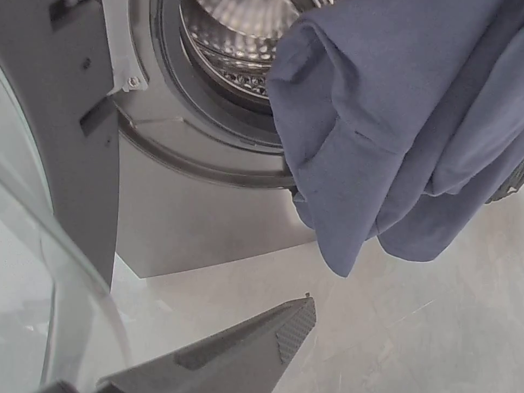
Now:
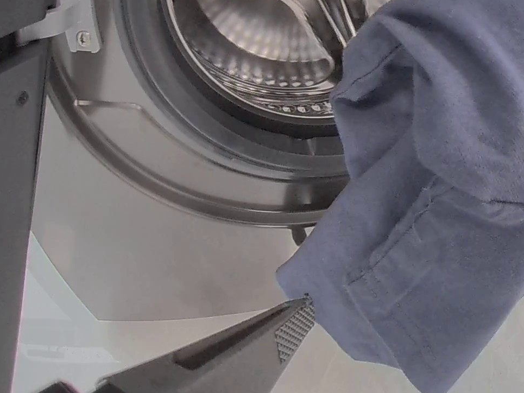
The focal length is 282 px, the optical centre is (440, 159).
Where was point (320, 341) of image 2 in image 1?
[323, 273]
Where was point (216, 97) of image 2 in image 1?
[229, 95]
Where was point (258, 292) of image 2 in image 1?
[272, 237]
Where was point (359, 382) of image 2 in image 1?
[354, 304]
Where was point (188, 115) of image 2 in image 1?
[220, 120]
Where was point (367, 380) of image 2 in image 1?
[361, 303]
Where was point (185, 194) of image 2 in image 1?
[220, 172]
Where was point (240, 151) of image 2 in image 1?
[259, 139]
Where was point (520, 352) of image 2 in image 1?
[487, 282]
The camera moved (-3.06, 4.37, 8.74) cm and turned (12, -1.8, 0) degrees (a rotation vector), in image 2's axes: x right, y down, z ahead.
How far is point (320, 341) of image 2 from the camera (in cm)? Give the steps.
In image 1: (323, 273)
Lens distortion: too large to triangulate
Depth ≈ 38.6 cm
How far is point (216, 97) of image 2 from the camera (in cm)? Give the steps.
In image 1: (229, 95)
Lens distortion: too large to triangulate
Depth ≈ 20.8 cm
